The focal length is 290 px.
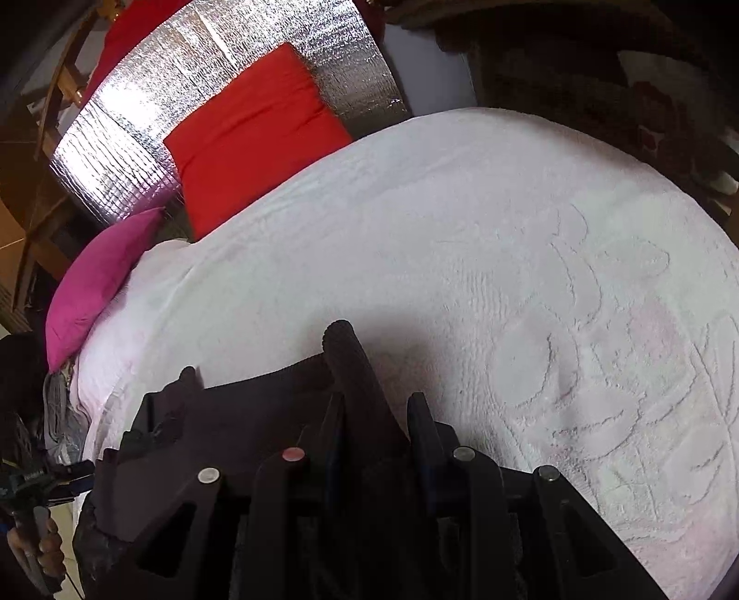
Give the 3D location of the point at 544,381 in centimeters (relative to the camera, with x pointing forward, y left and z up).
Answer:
(11.7, -8.2, -2.7)

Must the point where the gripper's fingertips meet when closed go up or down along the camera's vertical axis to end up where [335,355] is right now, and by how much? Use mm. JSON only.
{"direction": "up", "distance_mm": 23}

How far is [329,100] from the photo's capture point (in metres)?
0.544

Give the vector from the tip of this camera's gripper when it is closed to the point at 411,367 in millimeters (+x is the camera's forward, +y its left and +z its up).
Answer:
(22, -19, 14)

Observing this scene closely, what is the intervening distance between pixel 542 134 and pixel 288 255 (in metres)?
0.318

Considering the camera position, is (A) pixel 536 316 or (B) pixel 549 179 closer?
(A) pixel 536 316

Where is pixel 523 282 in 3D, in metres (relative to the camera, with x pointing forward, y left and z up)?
(0.149, -0.088, 0.025)

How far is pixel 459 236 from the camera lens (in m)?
0.187

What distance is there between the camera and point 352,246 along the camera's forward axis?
0.225 m

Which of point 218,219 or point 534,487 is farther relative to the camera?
point 218,219

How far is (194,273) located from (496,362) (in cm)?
42.6

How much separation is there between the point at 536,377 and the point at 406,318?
0.270 ft

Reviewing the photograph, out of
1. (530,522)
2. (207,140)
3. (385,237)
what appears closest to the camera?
(530,522)

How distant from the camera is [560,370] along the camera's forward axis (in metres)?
0.116

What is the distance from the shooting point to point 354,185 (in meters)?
0.290

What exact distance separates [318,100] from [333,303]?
20.22 inches

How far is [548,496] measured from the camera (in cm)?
5.5

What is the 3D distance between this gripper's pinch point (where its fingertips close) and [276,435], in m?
0.058

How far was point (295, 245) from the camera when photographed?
0.861 ft

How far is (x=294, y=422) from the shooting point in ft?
0.462

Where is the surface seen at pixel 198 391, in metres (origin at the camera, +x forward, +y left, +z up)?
(0.191, 0.139, -0.052)

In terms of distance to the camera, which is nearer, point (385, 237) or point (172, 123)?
point (385, 237)

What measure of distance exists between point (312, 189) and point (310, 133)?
22.2cm

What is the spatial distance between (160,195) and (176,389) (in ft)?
2.457

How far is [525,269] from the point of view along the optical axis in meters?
0.153

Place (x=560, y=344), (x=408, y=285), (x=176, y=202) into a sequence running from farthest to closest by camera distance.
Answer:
(x=176, y=202) → (x=408, y=285) → (x=560, y=344)

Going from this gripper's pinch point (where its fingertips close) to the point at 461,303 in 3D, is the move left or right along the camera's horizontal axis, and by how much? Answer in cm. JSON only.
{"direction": "right", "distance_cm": 5.0}
